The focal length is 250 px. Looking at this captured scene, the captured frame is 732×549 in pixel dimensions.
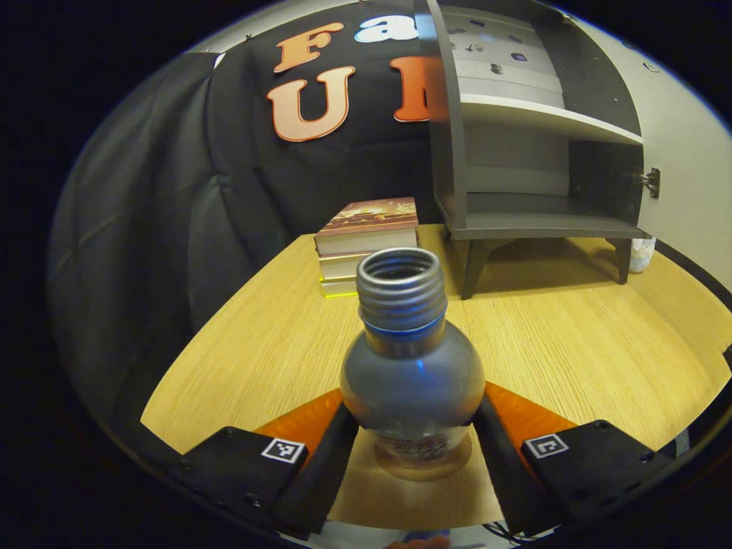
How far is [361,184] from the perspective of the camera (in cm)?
74.8

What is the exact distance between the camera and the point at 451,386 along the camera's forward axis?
8.3cm

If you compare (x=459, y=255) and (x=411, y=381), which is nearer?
(x=411, y=381)

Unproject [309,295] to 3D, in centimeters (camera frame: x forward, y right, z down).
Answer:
(47.1, -11.0, 4.5)

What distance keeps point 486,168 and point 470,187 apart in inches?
2.60

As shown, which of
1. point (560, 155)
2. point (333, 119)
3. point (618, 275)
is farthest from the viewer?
point (333, 119)

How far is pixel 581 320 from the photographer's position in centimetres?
25.3

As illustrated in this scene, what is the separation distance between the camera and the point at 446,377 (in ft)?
0.28

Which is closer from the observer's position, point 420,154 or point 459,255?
point 459,255

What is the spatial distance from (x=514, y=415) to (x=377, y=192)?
0.77 m

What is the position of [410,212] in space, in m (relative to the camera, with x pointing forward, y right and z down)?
(0.444, 0.080, -0.133)

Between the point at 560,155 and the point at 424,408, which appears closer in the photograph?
the point at 424,408

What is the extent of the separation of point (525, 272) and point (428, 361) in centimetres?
41.8

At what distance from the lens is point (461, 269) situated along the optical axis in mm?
452

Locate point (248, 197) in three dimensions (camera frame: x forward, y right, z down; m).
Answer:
(0.826, -0.465, -0.325)

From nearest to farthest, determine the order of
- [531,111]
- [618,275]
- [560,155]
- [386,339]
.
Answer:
1. [386,339]
2. [531,111]
3. [618,275]
4. [560,155]

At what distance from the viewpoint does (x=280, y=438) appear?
8.2cm

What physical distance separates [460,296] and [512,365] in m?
0.17

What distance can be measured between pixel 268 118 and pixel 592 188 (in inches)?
39.76

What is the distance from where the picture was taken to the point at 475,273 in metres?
0.35

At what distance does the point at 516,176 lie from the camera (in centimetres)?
45.9

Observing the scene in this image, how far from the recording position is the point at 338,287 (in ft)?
1.46

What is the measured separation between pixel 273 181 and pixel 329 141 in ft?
0.85
